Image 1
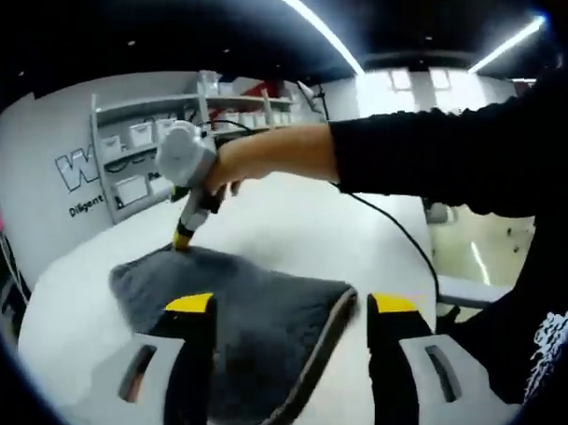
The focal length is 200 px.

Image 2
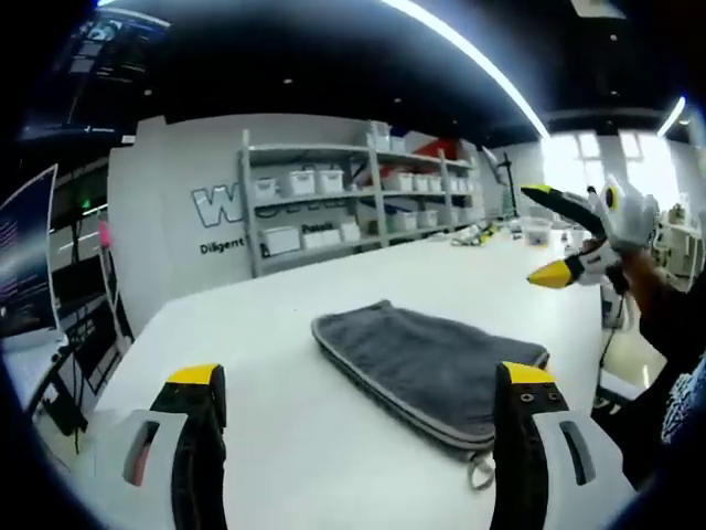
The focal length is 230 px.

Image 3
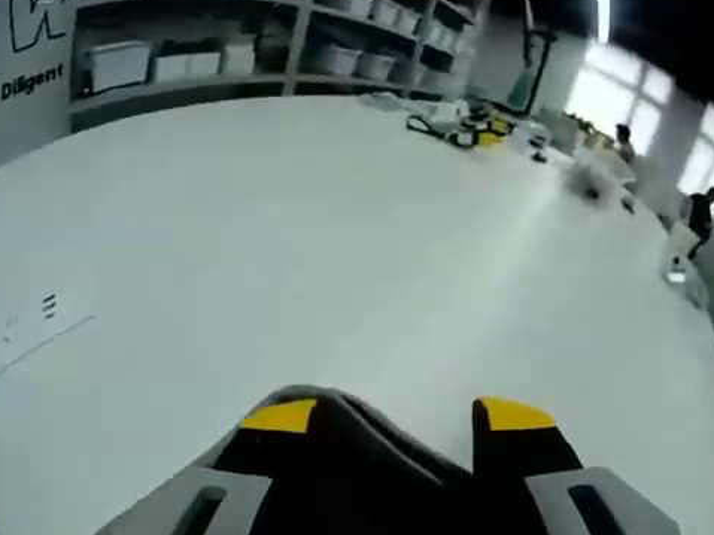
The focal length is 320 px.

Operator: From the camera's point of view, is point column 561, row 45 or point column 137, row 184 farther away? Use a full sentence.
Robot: When point column 137, row 184 and point column 561, row 45 are compared by camera distance, the farther is point column 561, row 45.
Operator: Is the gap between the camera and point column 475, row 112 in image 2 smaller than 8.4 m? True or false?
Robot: True
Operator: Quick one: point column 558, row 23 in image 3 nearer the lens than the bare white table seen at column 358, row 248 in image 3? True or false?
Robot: False
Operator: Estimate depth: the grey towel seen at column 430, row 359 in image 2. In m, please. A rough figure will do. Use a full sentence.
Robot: As far as I can tell, the grey towel seen at column 430, row 359 in image 2 is 0.27 m from the camera.
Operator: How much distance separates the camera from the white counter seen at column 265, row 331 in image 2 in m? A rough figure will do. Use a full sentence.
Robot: Along the camera's viewing axis, the white counter seen at column 265, row 331 in image 2 is 0.45 m out.
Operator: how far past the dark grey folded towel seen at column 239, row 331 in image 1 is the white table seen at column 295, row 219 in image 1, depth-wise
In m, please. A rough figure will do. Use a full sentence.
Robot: Along the depth axis, the white table seen at column 295, row 219 in image 1 lies beyond the dark grey folded towel seen at column 239, row 331 in image 1 by 0.26 m.
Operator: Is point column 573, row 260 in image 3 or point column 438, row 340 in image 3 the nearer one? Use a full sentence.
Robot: Depth-wise, of point column 573, row 260 in image 3 and point column 438, row 340 in image 3, the nearer is point column 438, row 340 in image 3.
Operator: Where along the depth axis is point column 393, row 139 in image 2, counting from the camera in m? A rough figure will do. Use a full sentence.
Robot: The range from the camera to point column 393, row 139 in image 2 is 3.05 m.
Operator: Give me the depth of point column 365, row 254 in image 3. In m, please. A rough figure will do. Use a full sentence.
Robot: The estimated depth of point column 365, row 254 in image 3 from the camera is 0.26 m.
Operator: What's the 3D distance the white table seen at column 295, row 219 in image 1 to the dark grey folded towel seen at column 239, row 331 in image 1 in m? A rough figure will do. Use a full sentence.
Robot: In the real scene, the white table seen at column 295, row 219 in image 1 and the dark grey folded towel seen at column 239, row 331 in image 1 are separated by 0.28 m, point to point.
